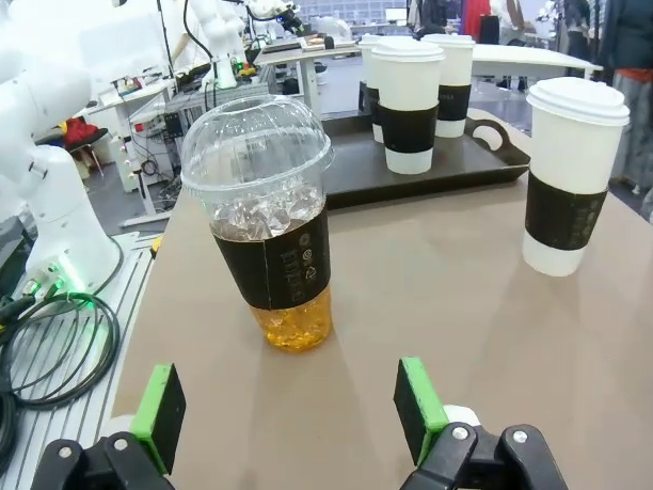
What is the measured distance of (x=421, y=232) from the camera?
0.398 metres

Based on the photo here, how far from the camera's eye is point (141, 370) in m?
0.279

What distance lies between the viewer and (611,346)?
239 mm

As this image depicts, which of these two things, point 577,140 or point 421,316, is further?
point 421,316

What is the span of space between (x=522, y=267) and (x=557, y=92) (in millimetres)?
166

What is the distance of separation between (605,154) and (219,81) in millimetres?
2151

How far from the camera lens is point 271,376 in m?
0.268

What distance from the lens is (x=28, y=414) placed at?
1.276 feet

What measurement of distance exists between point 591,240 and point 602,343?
152mm

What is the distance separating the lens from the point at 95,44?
5.377 ft

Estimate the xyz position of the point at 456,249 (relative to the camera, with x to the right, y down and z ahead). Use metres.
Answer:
(0.128, 0.004, 0.369)

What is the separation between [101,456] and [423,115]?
1.500 ft

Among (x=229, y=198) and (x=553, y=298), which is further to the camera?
(x=553, y=298)

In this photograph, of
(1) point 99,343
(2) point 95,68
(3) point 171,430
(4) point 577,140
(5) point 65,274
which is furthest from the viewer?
(2) point 95,68

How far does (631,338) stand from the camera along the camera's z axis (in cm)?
23.9

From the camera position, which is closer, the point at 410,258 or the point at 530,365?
the point at 530,365

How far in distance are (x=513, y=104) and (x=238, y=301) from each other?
180.37 inches

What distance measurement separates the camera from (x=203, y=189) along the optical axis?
19.3 cm

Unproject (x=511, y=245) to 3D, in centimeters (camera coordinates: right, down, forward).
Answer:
(18.7, 0.0, 36.1)

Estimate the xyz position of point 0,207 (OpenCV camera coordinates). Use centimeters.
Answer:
(-244.0, -28.8, 214.4)

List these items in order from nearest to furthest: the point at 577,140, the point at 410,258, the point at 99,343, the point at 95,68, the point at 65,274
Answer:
the point at 577,140 < the point at 410,258 < the point at 99,343 < the point at 65,274 < the point at 95,68

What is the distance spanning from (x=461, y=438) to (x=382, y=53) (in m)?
0.421

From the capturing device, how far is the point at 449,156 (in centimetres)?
54.3
